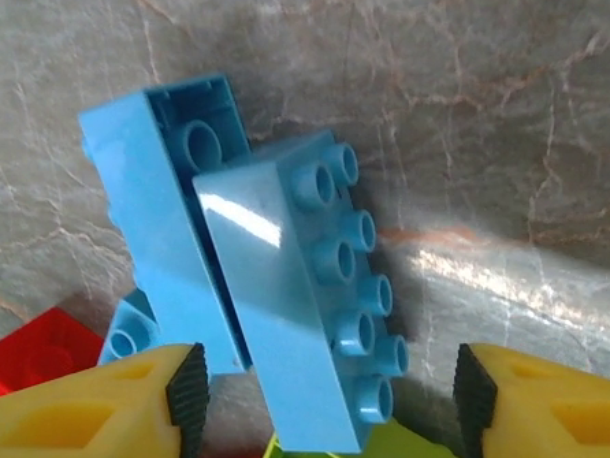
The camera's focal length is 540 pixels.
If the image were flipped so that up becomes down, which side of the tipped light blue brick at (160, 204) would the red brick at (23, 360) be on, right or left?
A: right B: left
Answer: B
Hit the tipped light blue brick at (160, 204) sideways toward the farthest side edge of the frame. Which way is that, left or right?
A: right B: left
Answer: A
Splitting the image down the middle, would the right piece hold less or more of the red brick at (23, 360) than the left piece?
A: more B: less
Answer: B
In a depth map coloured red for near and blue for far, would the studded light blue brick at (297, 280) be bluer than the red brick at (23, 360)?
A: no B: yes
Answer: A
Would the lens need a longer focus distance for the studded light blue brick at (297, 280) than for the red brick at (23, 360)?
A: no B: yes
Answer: A
